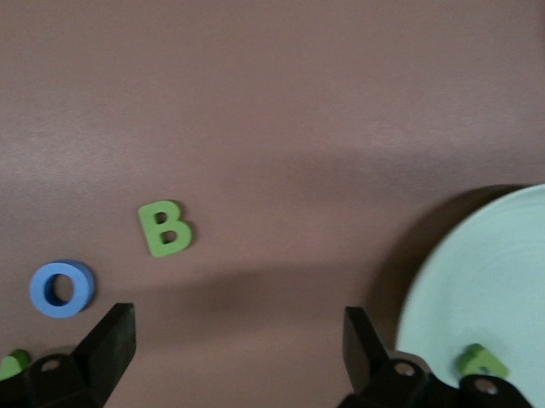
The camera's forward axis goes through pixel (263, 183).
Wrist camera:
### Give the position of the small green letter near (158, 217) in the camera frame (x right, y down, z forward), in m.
[-0.061, 0.020, 0.223]

